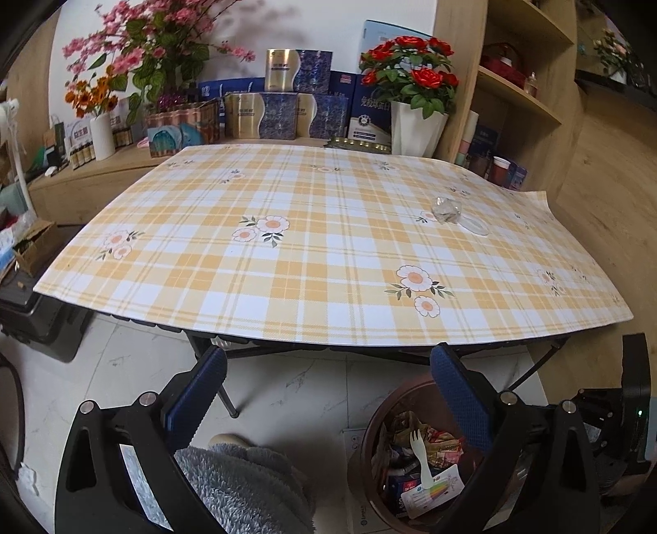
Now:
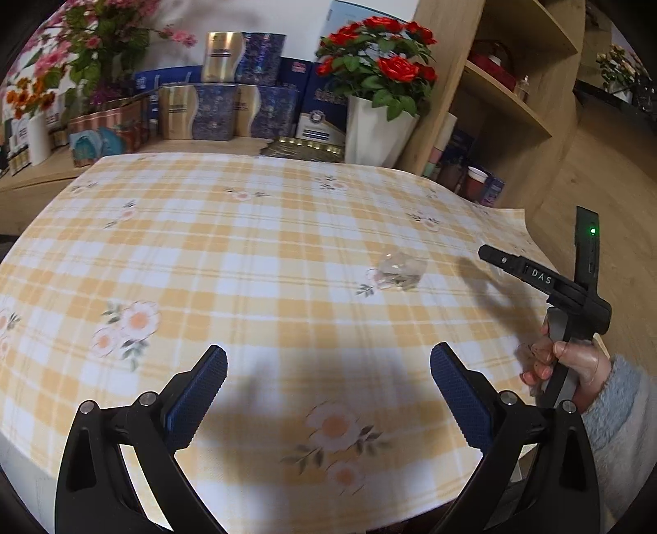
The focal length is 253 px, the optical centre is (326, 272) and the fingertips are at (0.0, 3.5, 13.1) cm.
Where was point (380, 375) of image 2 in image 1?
[439, 258]
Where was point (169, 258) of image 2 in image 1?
[285, 196]
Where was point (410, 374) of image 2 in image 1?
[458, 261]
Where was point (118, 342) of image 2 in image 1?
[258, 234]
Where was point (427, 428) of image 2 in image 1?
[475, 291]
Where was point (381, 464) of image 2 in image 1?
[449, 304]
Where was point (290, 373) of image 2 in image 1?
[383, 250]
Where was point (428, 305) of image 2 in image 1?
[465, 232]
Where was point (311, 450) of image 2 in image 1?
[403, 288]
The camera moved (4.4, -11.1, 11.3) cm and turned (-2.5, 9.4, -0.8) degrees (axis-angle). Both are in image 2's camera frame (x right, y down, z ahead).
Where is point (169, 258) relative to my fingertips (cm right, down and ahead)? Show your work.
Same point in image 1: (285, 196)
Lens distortion: noticeable, but triangulation still works here
Without the rotation = (285, 196) rotated by (2.5, -9.4, 0.8) degrees = (241, 179)
Parallax in y = 179 - 258 = -79 px
Pixels from centre = 179 - 272 = -93 px
Depth = (focal length * move down - pixels from centre * move ahead) / parallax = (253 * (-11.1) - (-93) * 11.3) / (-79) = (-2808.3 - (-1050.9)) / (-79) = -1757.4 / (-79) = 22.2 cm
Right of the camera ~ -16.0 cm
Down from the camera ~ -1.5 cm
From the fingertips = (right, down, depth) - fingertips = (-16.0, -1.5, 22.2) - (0.0, 3.5, 13.1) = (-16.0, -5.0, 9.1) cm
Would the fingertips close on that exact spot? no
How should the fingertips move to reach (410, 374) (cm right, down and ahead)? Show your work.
Same point in image 1: (458, 261)
Lens distortion: too large to triangulate
Depth ~ 19.4 cm
Right of the camera ~ 7.1 cm
Down from the camera ~ 8.6 cm
From the fingertips = (right, down, depth) - fingertips = (7.1, 8.6, 19.4) - (0.0, 3.5, 13.1) = (7.1, 5.1, 6.3) cm
Would the fingertips close on that exact spot? no
